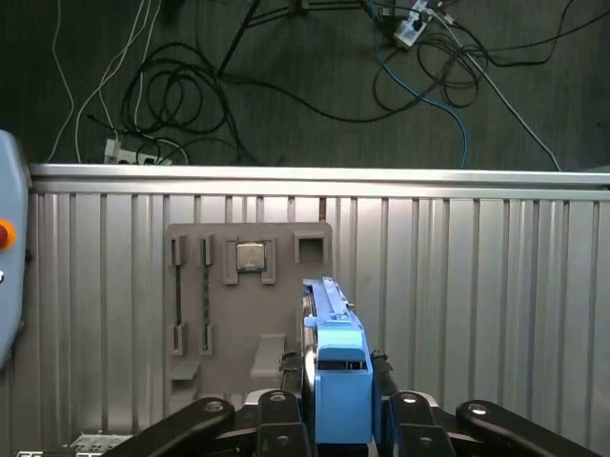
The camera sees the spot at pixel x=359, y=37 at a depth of 1.3 m.
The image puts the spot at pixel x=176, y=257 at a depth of 0.4 m.
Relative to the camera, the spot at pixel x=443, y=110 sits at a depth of 1.3 m.
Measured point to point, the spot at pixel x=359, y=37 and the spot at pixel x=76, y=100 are 1.0 m apart.
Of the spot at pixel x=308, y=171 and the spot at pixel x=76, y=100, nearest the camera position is the spot at pixel x=308, y=171.
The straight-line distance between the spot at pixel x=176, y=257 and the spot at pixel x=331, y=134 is 0.9 m.
